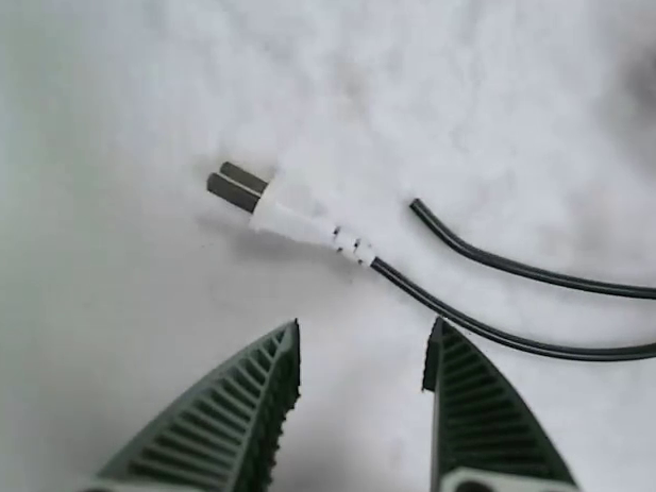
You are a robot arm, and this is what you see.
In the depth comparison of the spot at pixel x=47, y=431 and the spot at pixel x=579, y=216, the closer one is the spot at pixel x=579, y=216.
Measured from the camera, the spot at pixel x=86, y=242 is 17 cm away.
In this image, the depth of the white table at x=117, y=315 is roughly 17 cm.
